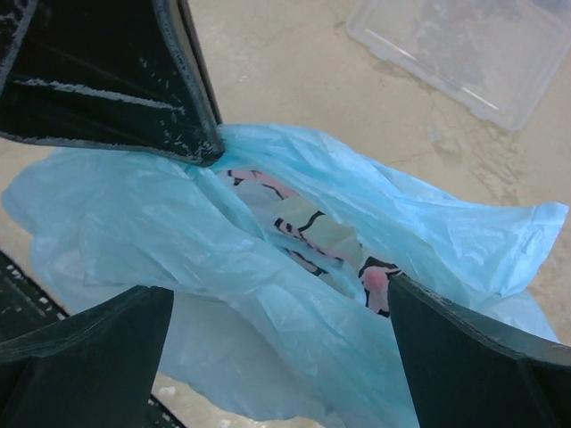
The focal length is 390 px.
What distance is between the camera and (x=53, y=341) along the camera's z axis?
79 millimetres

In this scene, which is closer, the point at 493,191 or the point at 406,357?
the point at 406,357

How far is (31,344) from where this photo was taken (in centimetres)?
7.7

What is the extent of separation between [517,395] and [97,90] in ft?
0.421

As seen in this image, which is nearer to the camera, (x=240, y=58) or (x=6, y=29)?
(x=6, y=29)

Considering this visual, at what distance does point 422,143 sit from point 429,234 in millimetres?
272

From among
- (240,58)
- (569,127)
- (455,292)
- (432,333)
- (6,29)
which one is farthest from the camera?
(569,127)

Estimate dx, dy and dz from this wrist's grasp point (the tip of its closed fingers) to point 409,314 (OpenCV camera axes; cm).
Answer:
(4.2, 0.4, -2.3)

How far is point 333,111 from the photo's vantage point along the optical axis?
0.373m

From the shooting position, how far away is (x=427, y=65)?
0.388 m

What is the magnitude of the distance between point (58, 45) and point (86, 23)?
11 mm

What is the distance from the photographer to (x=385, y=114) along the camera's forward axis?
379 mm

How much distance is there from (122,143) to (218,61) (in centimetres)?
26.2

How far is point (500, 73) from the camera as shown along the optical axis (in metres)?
0.396

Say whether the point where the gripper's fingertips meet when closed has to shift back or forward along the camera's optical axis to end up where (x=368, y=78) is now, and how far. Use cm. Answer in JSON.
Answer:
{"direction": "forward", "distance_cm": 23.3}

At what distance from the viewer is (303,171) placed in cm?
14.9

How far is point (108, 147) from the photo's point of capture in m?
0.131

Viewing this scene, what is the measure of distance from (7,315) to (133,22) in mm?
325

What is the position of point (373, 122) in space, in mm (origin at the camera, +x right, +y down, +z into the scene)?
(85, -88, 377)

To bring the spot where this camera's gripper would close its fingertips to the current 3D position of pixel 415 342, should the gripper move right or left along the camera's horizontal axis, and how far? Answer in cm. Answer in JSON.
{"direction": "right", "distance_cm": 4.2}

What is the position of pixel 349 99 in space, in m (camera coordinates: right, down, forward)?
(0.061, -0.111, 0.376)

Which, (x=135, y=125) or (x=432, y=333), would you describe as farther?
(x=135, y=125)

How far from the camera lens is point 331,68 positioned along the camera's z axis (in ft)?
1.238

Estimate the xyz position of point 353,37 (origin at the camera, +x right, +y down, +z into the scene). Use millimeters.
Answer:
(67, -174, 383)

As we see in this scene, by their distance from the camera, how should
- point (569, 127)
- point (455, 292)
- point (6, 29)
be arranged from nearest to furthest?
point (6, 29) → point (455, 292) → point (569, 127)

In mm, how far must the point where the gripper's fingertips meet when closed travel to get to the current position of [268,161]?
49

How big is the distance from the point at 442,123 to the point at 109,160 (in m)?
0.323
